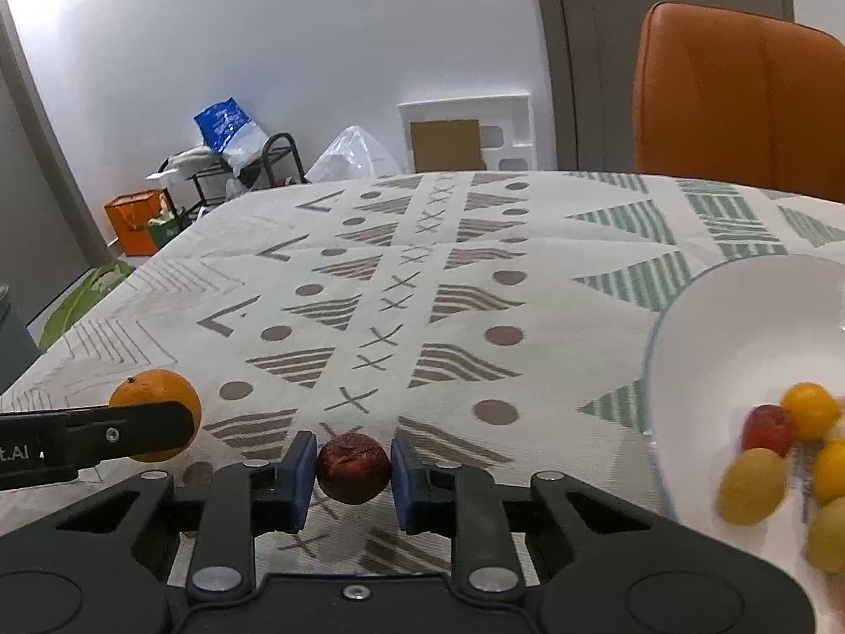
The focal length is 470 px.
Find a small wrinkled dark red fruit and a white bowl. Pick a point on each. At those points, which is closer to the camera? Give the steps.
Small wrinkled dark red fruit: pixel (353, 468), depth ≈ 11.6 cm
White bowl: pixel (678, 343), depth ≈ 15.0 cm
Depths: 11.6 < 15.0
Closer to the camera: small wrinkled dark red fruit
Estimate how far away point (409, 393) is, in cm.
20.2
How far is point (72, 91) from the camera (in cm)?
198.3
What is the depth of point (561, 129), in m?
1.35
